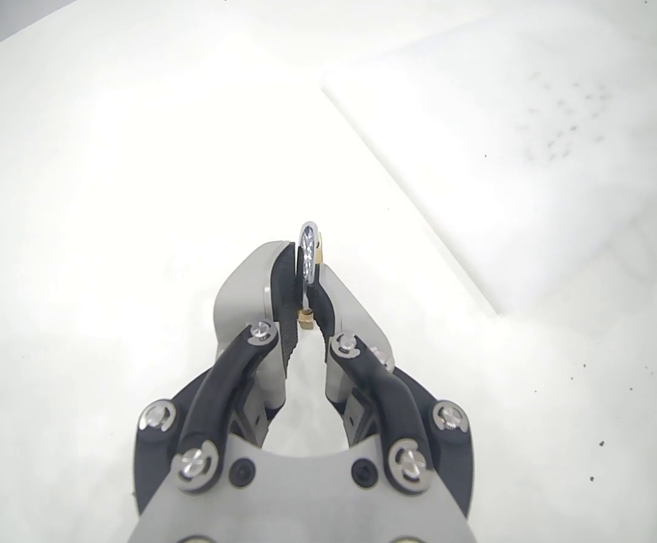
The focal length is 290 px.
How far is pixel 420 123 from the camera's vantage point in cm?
20.3

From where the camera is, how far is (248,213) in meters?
0.176

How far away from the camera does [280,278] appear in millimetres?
107

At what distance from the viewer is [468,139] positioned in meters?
0.203

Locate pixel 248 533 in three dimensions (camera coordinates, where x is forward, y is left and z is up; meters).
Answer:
(0.049, 0.014, -0.048)

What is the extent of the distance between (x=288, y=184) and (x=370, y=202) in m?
0.053

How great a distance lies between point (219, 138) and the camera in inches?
7.41

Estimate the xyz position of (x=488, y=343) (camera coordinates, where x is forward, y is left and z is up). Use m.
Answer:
(0.169, -0.092, -0.041)

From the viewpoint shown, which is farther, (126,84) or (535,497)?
(126,84)

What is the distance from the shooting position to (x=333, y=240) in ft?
0.577

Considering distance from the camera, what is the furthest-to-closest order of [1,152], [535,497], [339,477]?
[1,152], [535,497], [339,477]

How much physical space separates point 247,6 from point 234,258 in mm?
220

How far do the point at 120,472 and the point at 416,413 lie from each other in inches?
6.20

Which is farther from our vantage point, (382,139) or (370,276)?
(382,139)

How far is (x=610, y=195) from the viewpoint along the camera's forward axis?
20.3 cm

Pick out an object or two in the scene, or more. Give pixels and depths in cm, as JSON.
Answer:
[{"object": "lock", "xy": [309, 237], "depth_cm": 12.3}]

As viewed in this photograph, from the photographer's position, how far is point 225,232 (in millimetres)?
171

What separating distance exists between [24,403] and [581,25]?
52.0 centimetres
